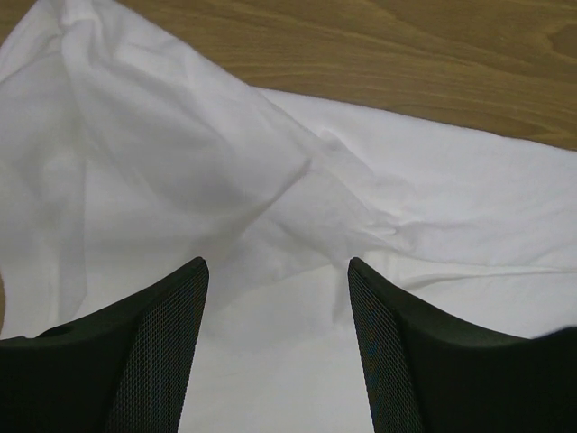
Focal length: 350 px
> Can you tell me which is farther away, the point at (375, 400) or the point at (280, 158)? Reply in plain English.
The point at (280, 158) is the more distant one.
> What depth would a depth sensor at the camera report for the point at (412, 199)? Reply in plain English.
Approximately 25.7 centimeters.
> does the camera sit more than 30 centimeters from the point at (103, 56)
(yes/no)
no
> What is the distance between the camera and the point at (52, 305)? Reply in plain English.
Roughly 19.6 centimeters from the viewpoint.
> Depth estimate for the point at (417, 182), please. Reply in plain English.
Depth: 25.6 centimeters.
